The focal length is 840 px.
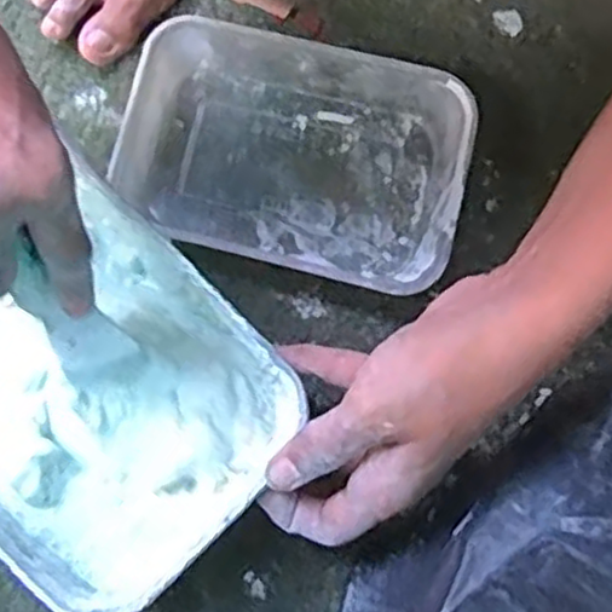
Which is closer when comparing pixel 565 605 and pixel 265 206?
pixel 565 605

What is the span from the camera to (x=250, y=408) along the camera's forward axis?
1.273 feet

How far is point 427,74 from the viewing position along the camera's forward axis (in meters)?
0.43

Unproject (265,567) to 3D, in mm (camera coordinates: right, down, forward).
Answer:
(-20, 128, 420)

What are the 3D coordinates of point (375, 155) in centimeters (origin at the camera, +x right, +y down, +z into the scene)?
(3.7, -8.2, 45.9)

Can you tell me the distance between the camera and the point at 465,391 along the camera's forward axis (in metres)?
0.30

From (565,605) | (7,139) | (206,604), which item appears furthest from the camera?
(206,604)

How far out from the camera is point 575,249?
297 millimetres

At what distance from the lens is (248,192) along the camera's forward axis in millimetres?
452

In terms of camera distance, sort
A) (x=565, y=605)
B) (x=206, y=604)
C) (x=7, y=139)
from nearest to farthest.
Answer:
(x=7, y=139), (x=565, y=605), (x=206, y=604)

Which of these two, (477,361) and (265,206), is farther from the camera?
(265,206)

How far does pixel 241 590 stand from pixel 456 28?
32.6 centimetres

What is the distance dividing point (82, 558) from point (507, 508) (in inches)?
7.38

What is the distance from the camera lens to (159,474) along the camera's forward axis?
15.32 inches

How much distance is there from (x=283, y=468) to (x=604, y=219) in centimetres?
15.0

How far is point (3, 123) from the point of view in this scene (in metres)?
0.25

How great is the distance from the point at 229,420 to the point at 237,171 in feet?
0.47

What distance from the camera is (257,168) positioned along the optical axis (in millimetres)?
454

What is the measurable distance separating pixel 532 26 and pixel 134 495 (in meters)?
0.34

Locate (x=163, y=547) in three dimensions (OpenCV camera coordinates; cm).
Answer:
(-6.5, 10.9, 38.4)

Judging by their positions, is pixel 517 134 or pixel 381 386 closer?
pixel 381 386

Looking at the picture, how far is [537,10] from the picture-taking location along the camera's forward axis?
0.49m

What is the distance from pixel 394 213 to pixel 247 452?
0.16 metres
